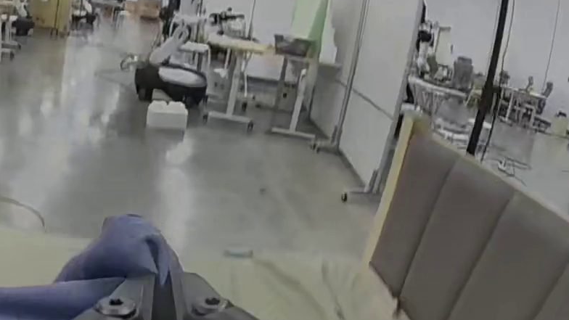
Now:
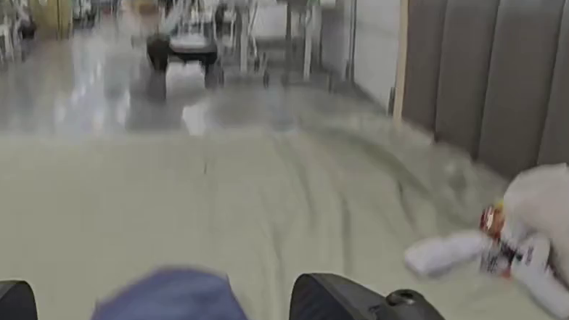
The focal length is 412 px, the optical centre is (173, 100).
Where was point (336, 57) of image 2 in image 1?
[325, 117]
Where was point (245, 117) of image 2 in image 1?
[222, 170]
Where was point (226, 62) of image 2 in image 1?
[214, 100]
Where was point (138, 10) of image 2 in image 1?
[139, 17]
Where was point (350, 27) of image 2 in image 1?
[344, 91]
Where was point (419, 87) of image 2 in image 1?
[395, 242]
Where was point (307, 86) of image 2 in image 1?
[291, 140]
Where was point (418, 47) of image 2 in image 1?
[405, 200]
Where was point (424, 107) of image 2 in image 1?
[395, 265]
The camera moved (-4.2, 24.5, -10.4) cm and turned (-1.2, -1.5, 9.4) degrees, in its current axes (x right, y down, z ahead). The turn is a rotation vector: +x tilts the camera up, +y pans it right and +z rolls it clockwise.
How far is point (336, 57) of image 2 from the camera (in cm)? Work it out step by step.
Same point in image 1: (325, 117)
Lens distortion: too large to triangulate
Depth by eye ≈ 364.8 cm
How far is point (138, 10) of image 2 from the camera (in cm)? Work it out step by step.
Same point in image 1: (139, 17)
Lens distortion: small
Corrected for the turn = (139, 17) rotated by (1.2, 1.5, -9.4) degrees = (136, 14)
Parallax in y = 14 - 10 = 4 px, too small to triangulate
Depth by eye ≈ 703.4 cm
